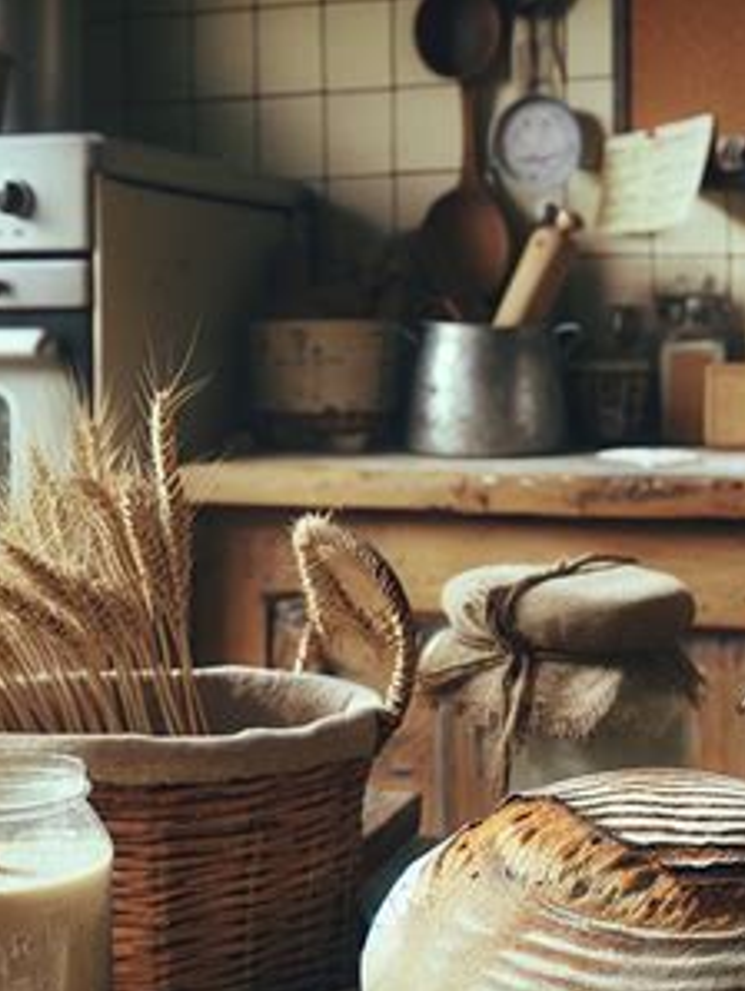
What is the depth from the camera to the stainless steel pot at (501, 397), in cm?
298.6
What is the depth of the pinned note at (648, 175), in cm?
321.9
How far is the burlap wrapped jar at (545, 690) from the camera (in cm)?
133.1
